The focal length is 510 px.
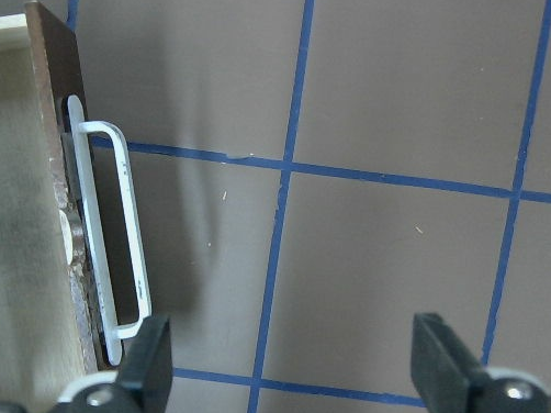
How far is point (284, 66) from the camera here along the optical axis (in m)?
0.52

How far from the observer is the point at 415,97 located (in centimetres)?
52.6

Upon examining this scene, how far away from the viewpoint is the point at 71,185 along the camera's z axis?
13.89 inches

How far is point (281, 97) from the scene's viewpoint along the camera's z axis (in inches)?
20.57

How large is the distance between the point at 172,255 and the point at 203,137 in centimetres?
12.6

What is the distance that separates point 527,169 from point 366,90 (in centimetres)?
18.4

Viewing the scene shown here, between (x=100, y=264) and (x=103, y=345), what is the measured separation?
2.38 inches

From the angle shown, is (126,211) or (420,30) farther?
(420,30)

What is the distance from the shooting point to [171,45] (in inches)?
20.30

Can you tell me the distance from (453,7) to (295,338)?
1.223 ft

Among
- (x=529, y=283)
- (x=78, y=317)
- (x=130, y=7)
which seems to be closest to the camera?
(x=78, y=317)

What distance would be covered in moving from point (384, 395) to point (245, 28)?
41.0 centimetres

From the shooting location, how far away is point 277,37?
517 millimetres

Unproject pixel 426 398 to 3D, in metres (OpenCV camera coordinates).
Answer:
(0.039, 0.050, 0.134)

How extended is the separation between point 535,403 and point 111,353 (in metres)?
0.34

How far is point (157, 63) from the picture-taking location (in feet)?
1.70

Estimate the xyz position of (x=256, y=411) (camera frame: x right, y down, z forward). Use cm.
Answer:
(-2.1, 22.1, 55.0)

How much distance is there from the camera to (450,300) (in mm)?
545

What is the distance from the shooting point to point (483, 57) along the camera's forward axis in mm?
524

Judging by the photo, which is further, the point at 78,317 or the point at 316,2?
the point at 316,2

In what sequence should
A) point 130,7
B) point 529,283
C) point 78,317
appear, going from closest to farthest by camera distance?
point 78,317
point 130,7
point 529,283

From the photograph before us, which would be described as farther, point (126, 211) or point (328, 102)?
point (328, 102)

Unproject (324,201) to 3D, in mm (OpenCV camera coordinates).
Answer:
(50, -5, 532)
